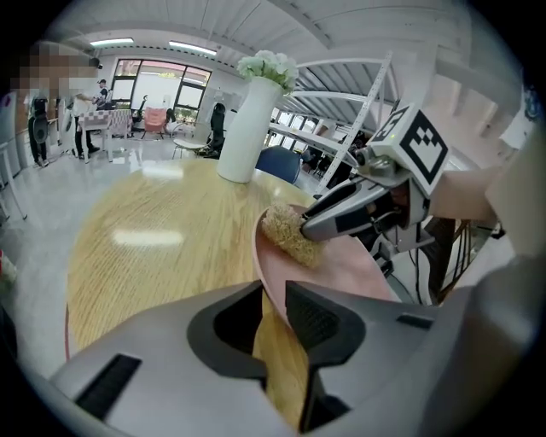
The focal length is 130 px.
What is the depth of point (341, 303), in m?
0.060
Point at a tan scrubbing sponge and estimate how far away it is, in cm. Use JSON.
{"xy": [281, 224], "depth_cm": 15.6}
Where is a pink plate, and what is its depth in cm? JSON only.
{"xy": [347, 269], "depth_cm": 20.0}
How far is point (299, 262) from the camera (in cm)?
16.9
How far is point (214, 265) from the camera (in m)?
0.127
